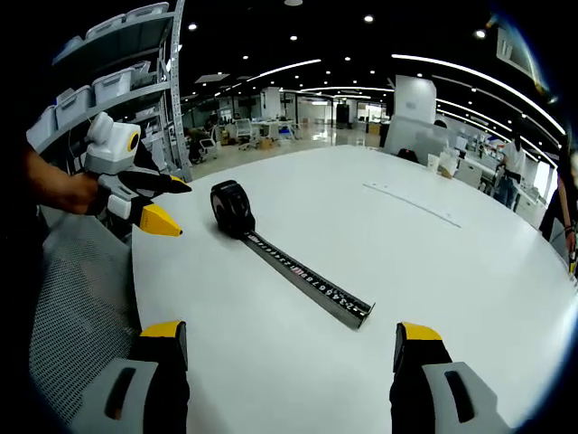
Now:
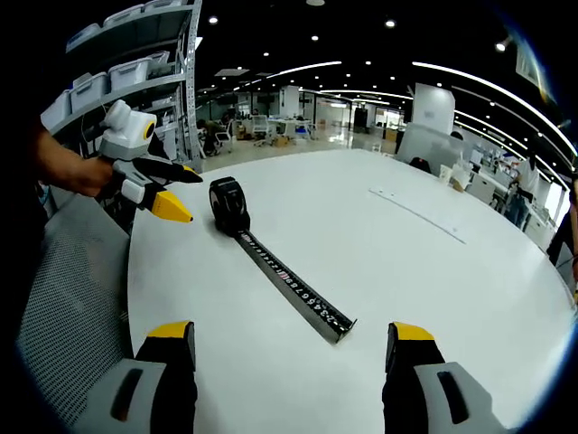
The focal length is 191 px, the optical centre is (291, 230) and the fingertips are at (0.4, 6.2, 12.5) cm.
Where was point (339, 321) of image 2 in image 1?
[358, 307]
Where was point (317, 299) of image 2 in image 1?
[334, 290]
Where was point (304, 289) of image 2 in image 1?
[320, 282]
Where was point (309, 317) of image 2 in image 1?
[328, 307]
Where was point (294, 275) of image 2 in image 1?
[308, 269]
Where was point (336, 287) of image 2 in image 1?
[348, 276]
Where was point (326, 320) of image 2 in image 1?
[346, 308]
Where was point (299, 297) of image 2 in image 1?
[316, 289]
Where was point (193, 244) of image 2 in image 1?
[200, 249]
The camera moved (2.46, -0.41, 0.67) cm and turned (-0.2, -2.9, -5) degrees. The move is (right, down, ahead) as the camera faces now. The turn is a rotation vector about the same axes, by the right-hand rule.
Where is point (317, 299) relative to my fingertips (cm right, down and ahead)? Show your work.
Match in image 1: (334, 290)
Lens distortion: small
Corrected for the turn = (334, 290) rotated by (0.2, 2.9, 5) degrees = (339, 294)
Disparity in x = 339 - 317 = 22 px
Pixels from centre = 339 - 291 = 48 px
Depth = (focal length * move right - pixels from centre * move ahead) / disparity = (191 * 2.46 - 48 * 0.67) / 22 = (469.86 - 32.16) / 22 = 437.7 / 22 = 19.9 cm
Right of the camera ≈ 2.8 cm
Down from the camera ≈ 7.5 cm
From the fingertips = (right, down, depth) - fingertips = (2.8, 7.5, 19.9) - (0.4, 6.2, 12.5) = (2.4, 1.3, 7.4) cm
Is that point where the fingertips would close? no
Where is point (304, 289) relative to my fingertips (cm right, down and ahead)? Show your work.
Match in image 1: (320, 282)
Lens distortion: small
Corrected for the turn = (320, 282) rotated by (0.2, 2.9, 5) degrees = (325, 284)
Disparity in x = 325 - 304 = 21 px
Pixels from centre = 325 - 291 = 34 px
Depth = (focal length * move right - pixels from centre * move ahead) / disparity = (191 * 2.46 - 34 * 0.67) / 21 = (469.86 - 22.78) / 21 = 447.08 / 21 = 21.3 cm
Right of the camera ≈ 1.5 cm
Down from the camera ≈ 6.8 cm
From the fingertips = (right, down, depth) - fingertips = (1.5, 6.8, 21.3) - (0.4, 6.2, 12.5) = (1.1, 0.6, 8.8) cm
Is that point where the fingertips would close? no
